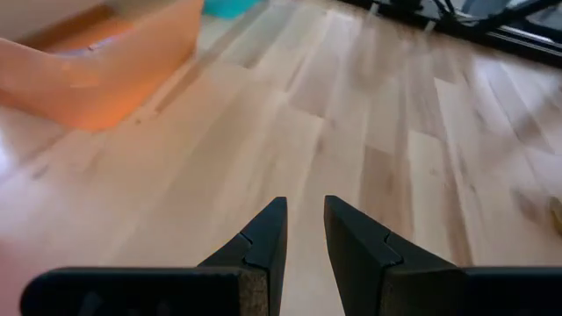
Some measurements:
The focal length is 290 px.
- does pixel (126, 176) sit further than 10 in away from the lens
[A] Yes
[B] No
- [B]
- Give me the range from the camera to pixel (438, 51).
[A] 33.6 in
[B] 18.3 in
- [B]
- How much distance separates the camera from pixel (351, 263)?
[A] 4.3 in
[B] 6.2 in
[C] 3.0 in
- [C]
